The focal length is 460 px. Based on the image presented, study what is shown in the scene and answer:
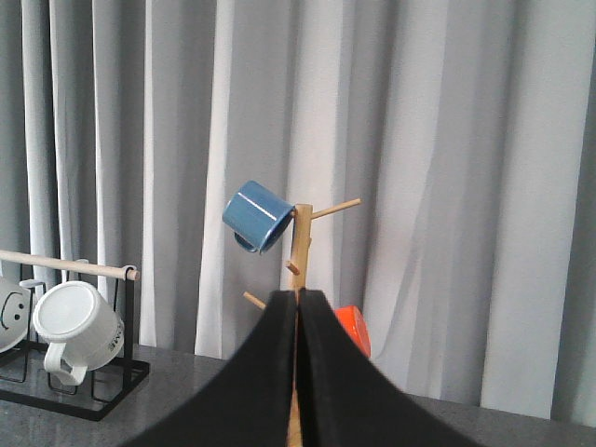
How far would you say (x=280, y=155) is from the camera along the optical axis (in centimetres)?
71.0

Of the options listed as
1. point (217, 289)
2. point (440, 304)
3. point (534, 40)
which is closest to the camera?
point (534, 40)

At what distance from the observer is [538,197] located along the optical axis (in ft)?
1.972

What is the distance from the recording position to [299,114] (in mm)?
675

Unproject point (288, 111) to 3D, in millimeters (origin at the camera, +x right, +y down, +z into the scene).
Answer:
(-10, -153, 693)

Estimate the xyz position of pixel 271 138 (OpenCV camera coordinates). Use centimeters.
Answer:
(-3.6, -11.5, 70.8)

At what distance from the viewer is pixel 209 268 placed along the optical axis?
73.3 centimetres

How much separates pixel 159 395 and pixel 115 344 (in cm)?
10.2

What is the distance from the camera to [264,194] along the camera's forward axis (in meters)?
0.562

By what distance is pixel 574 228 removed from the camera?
0.620 meters

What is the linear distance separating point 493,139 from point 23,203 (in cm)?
77.4

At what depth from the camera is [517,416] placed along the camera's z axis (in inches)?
25.75

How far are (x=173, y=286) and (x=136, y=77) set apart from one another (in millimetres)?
348

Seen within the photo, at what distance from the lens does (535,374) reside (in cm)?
64.5

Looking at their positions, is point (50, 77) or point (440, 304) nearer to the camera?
point (440, 304)

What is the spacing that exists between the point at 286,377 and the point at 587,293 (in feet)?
2.245

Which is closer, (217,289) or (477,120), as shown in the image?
(477,120)

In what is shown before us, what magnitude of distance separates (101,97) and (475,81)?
0.561 m

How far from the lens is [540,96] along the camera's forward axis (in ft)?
1.918

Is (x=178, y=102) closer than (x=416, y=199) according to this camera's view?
No

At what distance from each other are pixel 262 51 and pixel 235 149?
149 mm

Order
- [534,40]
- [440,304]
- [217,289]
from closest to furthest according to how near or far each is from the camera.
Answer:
1. [534,40]
2. [440,304]
3. [217,289]

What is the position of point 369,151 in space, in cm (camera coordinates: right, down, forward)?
(11.0, -9.0, 67.6)
